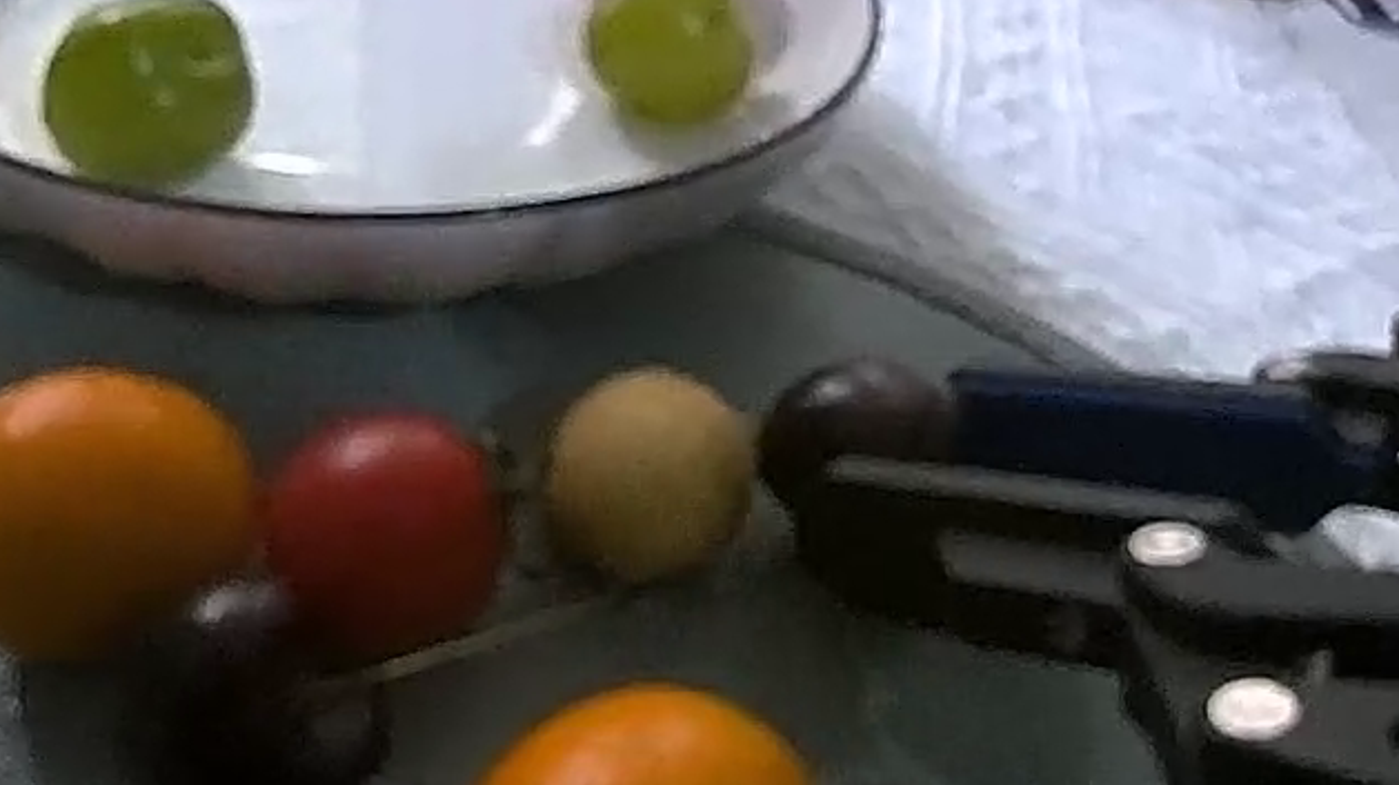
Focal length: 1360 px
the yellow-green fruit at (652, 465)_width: 25 millimetres.
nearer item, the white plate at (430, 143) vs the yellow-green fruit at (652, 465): The yellow-green fruit.
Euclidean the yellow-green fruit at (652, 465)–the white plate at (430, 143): 87 millimetres.
